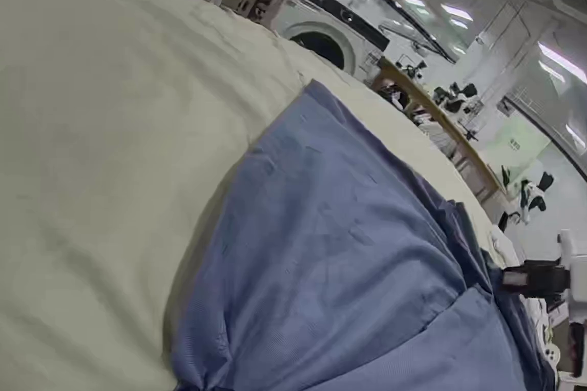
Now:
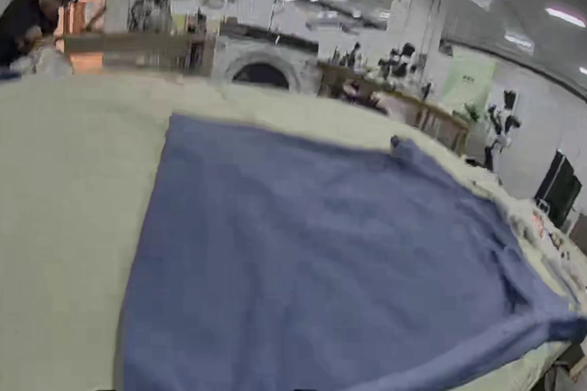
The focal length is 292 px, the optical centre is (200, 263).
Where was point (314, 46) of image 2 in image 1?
[383, 42]
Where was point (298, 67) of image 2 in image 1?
[360, 55]
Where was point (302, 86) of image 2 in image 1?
[357, 74]
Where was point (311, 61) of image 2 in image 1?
[375, 55]
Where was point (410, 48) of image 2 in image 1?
[471, 90]
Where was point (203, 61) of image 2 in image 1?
[266, 11]
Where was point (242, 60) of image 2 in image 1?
[307, 25]
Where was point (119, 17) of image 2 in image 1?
out of view
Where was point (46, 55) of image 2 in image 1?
out of view
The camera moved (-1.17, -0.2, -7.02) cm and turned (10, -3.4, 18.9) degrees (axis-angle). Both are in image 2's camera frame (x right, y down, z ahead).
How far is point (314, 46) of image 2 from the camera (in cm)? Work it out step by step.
In image 1: (383, 42)
Lens distortion: too large to triangulate
Estimated depth ≈ 126.7 cm
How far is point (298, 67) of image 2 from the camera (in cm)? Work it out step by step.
In image 1: (360, 55)
Lens distortion: too large to triangulate
Estimated depth ≈ 135.0 cm
